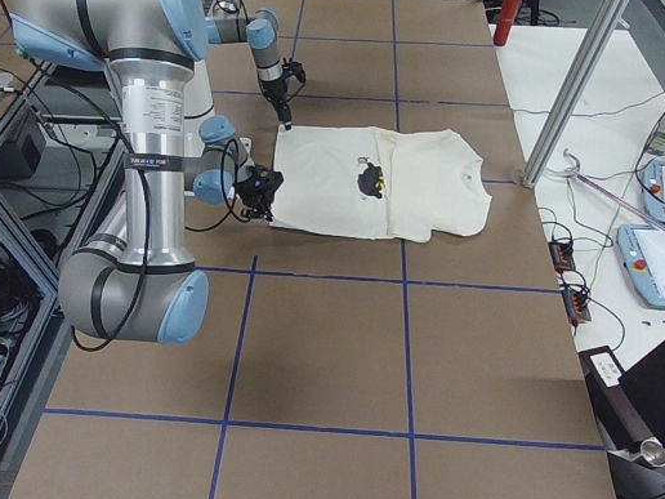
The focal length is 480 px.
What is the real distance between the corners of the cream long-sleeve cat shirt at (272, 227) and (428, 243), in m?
0.43
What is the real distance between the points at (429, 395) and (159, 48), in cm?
83.9
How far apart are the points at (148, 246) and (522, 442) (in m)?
0.84
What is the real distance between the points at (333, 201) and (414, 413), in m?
0.68
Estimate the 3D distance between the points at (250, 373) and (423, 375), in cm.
39.5
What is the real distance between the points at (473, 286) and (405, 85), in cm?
92.4
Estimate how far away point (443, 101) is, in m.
1.71
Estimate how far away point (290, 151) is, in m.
1.53
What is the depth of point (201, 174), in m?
0.99
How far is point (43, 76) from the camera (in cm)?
188.6
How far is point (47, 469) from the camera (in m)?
0.97
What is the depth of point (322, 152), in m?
1.53
